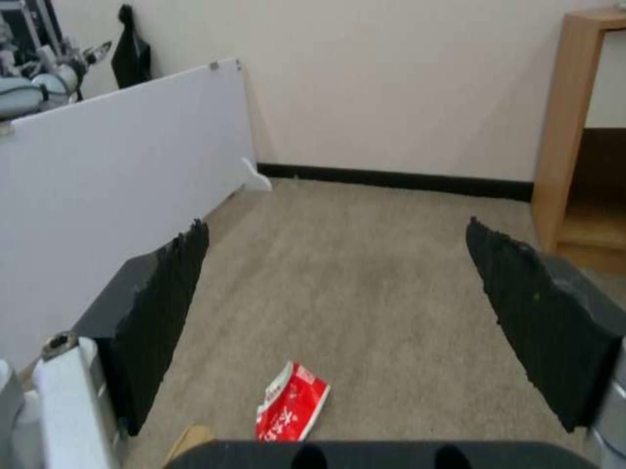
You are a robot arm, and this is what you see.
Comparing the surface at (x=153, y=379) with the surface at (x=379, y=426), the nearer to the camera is the surface at (x=153, y=379).
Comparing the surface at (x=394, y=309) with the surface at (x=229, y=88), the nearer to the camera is the surface at (x=394, y=309).
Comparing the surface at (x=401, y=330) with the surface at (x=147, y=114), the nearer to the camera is the surface at (x=401, y=330).
